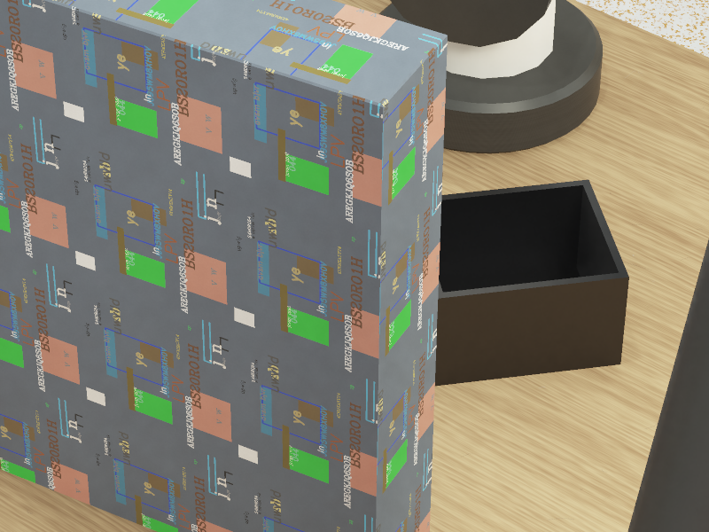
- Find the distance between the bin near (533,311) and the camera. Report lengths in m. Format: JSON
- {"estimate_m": 1.28}
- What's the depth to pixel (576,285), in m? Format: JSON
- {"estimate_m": 1.27}
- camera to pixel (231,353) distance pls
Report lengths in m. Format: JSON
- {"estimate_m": 1.12}
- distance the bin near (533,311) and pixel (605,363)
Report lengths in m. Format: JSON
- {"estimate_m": 0.06}
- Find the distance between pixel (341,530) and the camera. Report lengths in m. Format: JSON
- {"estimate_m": 1.15}
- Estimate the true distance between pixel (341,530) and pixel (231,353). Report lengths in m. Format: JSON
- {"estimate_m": 0.10}
